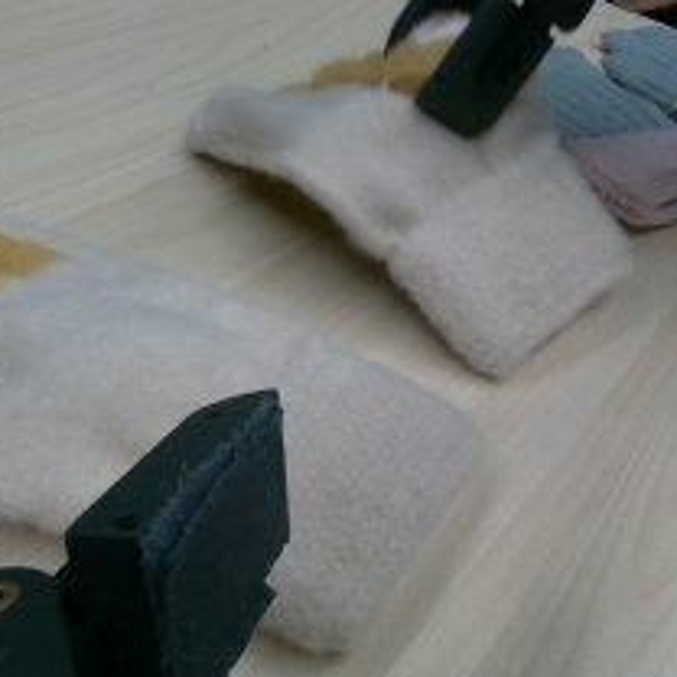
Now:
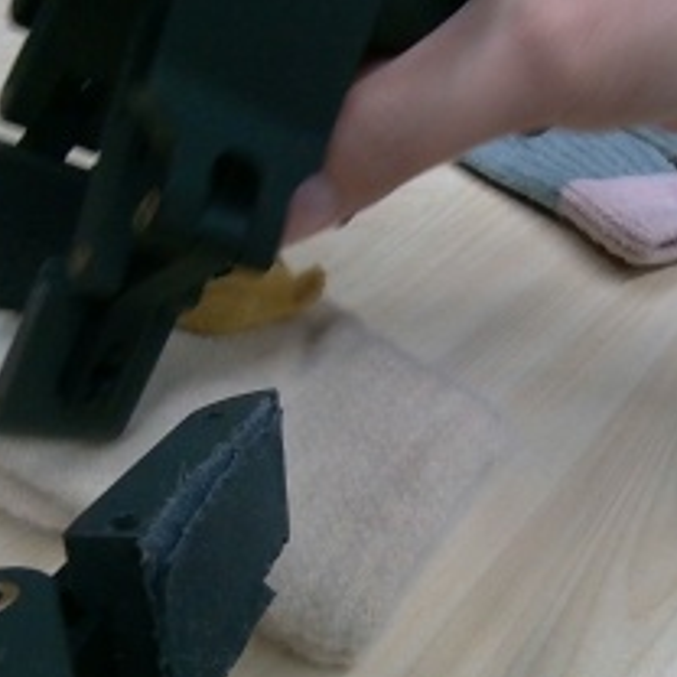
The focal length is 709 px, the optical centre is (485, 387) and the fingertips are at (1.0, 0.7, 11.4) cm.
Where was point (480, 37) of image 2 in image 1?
out of view
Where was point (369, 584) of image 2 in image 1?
[363, 570]
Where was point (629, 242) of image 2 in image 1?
[629, 202]
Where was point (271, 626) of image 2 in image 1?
[268, 619]
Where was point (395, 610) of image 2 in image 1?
[392, 596]
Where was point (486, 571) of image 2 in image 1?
[487, 552]
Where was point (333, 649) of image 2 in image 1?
[329, 639]
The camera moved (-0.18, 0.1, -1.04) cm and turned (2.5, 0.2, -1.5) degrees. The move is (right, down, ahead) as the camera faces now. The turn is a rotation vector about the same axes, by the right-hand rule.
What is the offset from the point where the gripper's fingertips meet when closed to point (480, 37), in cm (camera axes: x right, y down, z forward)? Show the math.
Same point in image 1: out of view, so can't triangulate
Depth ≈ 12.8 cm
Right of the camera = (x - centre x) × depth / focal length = (480 - 485) × 12.8 / 709 = -0.1 cm
Down from the camera = (y - centre y) × depth / focal length = (37 - 387) × 12.8 / 709 = -6.3 cm
From the fingertips = (right, down, depth) - fingertips = (-0.1, -6.3, 12.8) - (1.0, 0.7, 11.4) = (-1.1, -7.0, 1.4) cm
Between the fingers? no
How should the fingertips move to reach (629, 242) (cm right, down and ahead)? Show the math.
Same point in image 1: (629, 202)
Lens distortion: small
Without the rotation = (629, 202) rotated by (-2.5, -0.2, 1.5) degrees = (629, 239)
Shift in y = 239 - 242 = -3 px, too small to triangulate
Depth ≈ 28.8 cm
Right of the camera = (x - centre x) × depth / focal length = (629 - 485) × 28.8 / 709 = 5.8 cm
Down from the camera = (y - centre y) × depth / focal length = (242 - 387) × 28.8 / 709 = -5.9 cm
From the fingertips = (right, down, depth) - fingertips = (5.8, -5.9, 28.8) - (1.0, 0.7, 11.4) = (4.8, -6.6, 17.4) cm
Between the fingers? no
